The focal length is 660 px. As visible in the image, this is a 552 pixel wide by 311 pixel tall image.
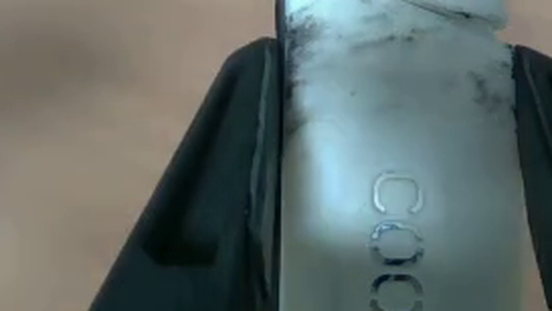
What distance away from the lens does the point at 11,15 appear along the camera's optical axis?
0.79 m

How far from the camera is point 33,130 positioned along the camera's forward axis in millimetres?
661

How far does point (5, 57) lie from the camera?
742 millimetres

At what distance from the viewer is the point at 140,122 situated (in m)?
0.64

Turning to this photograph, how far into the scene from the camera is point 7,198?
2.015ft

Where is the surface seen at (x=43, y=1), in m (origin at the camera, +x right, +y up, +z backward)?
(-0.271, 0.184, -0.796)

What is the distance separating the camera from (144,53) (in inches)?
27.72

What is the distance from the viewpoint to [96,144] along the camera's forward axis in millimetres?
634

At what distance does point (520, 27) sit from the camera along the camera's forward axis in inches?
24.23

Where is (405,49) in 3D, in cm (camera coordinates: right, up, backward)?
(2.8, 2.3, -14.1)

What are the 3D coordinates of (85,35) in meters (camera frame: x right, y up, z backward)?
(-0.206, 0.133, -0.741)

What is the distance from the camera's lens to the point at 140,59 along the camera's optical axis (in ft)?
2.30
